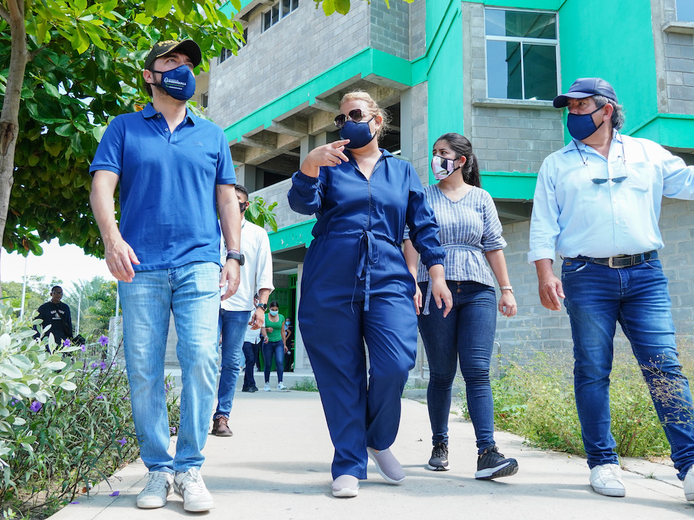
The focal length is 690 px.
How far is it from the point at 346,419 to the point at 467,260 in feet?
4.02

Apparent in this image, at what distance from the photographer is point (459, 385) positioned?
9193 mm

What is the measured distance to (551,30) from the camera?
41.9 ft

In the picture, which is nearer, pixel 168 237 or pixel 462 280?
pixel 168 237

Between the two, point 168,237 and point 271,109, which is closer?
point 168,237

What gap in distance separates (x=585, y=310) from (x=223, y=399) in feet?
10.8

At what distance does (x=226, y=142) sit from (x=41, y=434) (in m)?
1.70

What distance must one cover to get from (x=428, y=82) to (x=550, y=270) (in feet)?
39.3

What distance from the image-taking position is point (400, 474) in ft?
11.9

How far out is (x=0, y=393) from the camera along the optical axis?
2808 millimetres

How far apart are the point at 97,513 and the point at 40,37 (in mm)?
2754

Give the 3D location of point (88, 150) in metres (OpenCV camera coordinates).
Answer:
(-1.96, -0.83, 5.33)

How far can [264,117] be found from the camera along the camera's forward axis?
1901 cm

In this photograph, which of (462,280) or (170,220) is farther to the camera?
(462,280)

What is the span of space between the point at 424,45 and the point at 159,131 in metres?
13.0

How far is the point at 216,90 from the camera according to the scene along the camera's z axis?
2261 centimetres

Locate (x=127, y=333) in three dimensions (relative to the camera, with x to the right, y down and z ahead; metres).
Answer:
(-1.03, 0.34, 3.30)

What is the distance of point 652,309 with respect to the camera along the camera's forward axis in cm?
349

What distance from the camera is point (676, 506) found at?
3.16 m

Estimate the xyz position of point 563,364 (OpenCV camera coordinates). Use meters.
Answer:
(2.07, 1.00, 6.56)

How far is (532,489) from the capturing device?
3.54 metres

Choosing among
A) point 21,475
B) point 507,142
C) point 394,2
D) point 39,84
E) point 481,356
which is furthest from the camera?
point 394,2

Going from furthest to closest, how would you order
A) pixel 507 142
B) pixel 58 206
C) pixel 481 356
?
1. pixel 507 142
2. pixel 58 206
3. pixel 481 356
